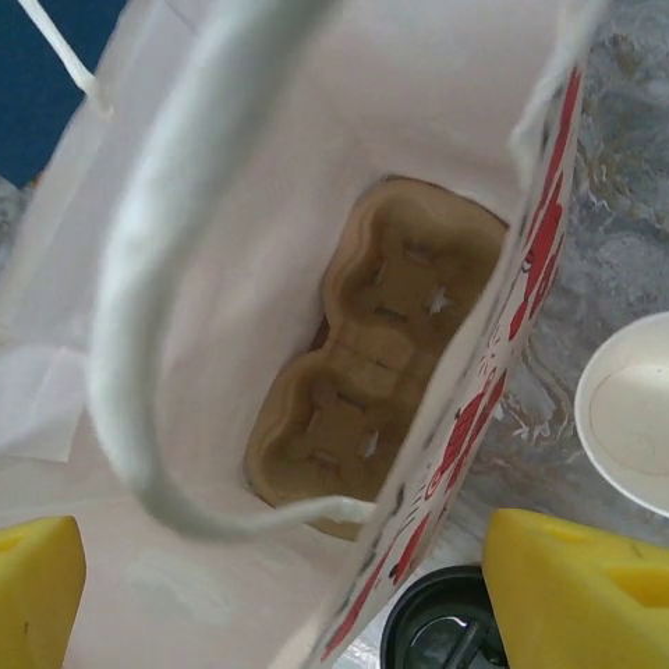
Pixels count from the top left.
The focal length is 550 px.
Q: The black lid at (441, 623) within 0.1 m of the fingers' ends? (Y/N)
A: N.
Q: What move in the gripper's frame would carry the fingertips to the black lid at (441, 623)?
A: 0.071 m right, 0.145 m down, 0.092 m forward.
